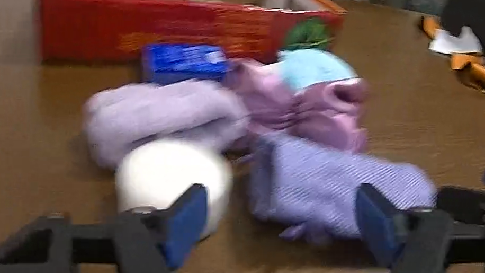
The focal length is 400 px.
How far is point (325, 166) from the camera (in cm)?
22.4
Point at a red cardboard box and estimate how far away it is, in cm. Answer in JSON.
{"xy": [244, 9], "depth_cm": 39.4}
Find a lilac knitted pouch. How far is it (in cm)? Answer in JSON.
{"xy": [303, 184], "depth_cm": 21.3}
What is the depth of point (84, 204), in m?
0.210
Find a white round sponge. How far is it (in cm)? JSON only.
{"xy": [156, 172], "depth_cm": 20.5}
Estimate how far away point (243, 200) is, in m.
0.248
